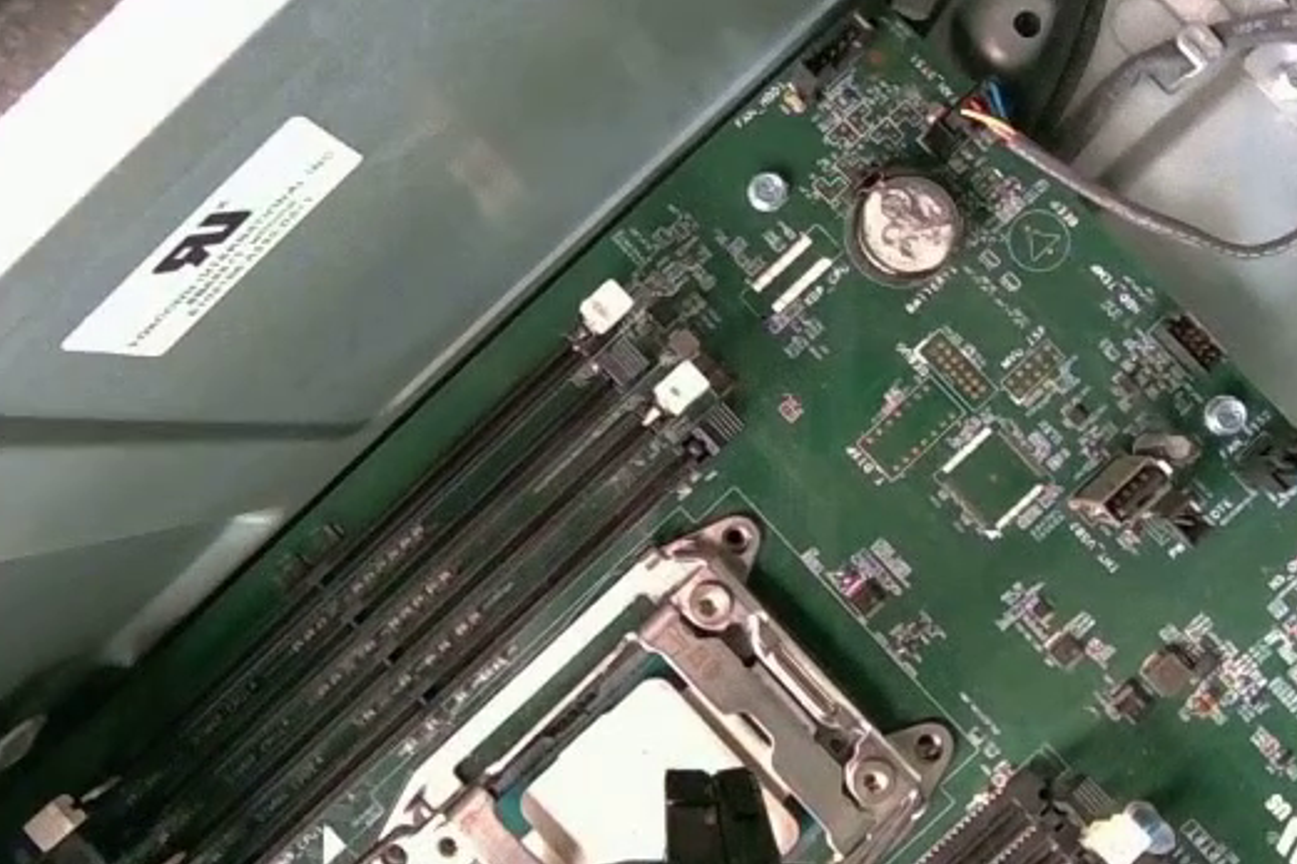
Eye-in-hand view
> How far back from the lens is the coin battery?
about 19.2 centimeters
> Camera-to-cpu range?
about 18.8 centimeters
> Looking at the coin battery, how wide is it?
about 2.1 centimeters
